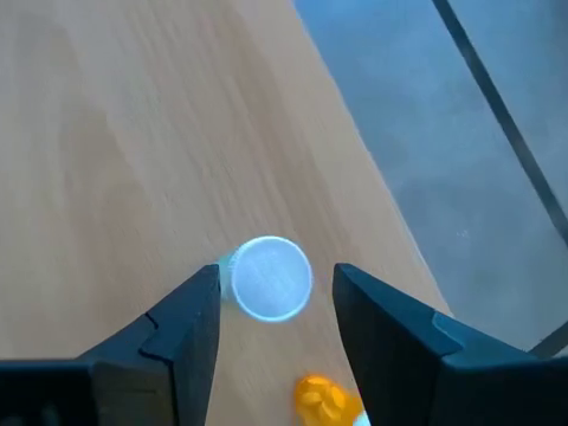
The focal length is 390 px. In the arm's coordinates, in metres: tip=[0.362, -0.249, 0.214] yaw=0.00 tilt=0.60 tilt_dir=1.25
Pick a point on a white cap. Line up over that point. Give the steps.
White cap: at (266, 302)
Spot straight below the gripper: (280, 279)
Error right in the picture ≈ -0.004 m
Error up in the picture ≈ -0.007 m
Picture right, in the arm's axes = (cos(yaw), sin(yaw)) = (cos(0.00), sin(0.00)) = (1.000, 0.000)
Picture up, in the arm's axes = (-sin(yaw), cos(yaw)) = (0.000, 1.000)
Move = error right * picture right + error up * picture up = -0.004 * (1.000, 0.000) + (-0.007) * (0.000, 1.000) = (-0.004, -0.007) m
Goal = tip + move = (0.362, -0.249) + (-0.004, -0.007) = (0.358, -0.256) m
Length of the move = sqrt((-0.004)^2 + (-0.007)^2) = 0.008 m
Lined up already (within 0.02 m)? 0.008 < 0.02, so yes
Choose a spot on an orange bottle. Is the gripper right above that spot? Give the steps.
Orange bottle: at (329, 407)
Spot straight below the gripper: (280, 279)
Error right in the picture ≈ 0.041 m
Error up in the picture ≈ -0.053 m
Picture right, in the arm's axes = (cos(yaw), sin(yaw)) = (cos(0.00), sin(0.00)) = (1.000, 0.000)
Picture up, in the arm's axes = (-sin(yaw), cos(yaw)) = (0.000, 1.000)
Move = error right * picture right + error up * picture up = 0.041 * (1.000, 0.000) + (-0.053) * (0.000, 1.000) = (0.041, -0.053) m
Goal = tip + move = (0.362, -0.249) + (0.041, -0.053) = (0.403, -0.302) m
Length of the move = sqrt(0.041^2 + (-0.053)^2) = 0.067 m
Lined up (within 0.02 m)? 0.067 >= 0.02, so no
